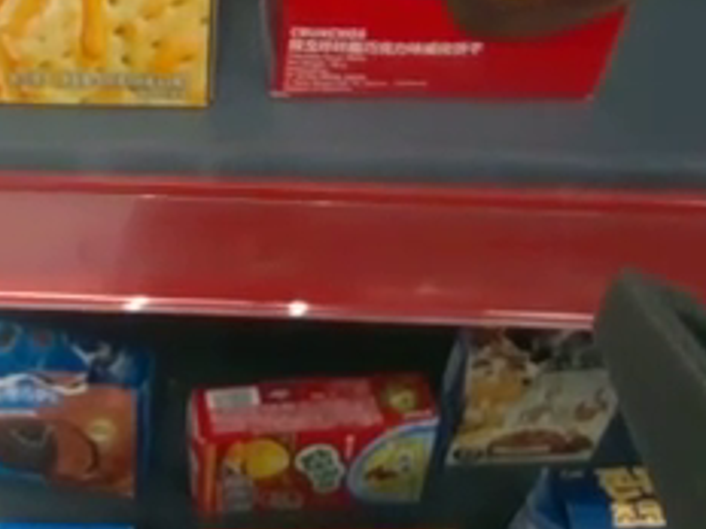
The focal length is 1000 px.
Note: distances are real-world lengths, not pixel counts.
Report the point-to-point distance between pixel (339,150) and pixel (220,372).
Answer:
~14.3 inches
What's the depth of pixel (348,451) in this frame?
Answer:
~23.9 inches
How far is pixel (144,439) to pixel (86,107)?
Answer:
~14.5 inches
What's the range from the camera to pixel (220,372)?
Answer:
~24.5 inches
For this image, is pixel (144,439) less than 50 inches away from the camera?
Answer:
yes
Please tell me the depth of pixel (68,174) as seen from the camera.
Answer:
~10.4 inches
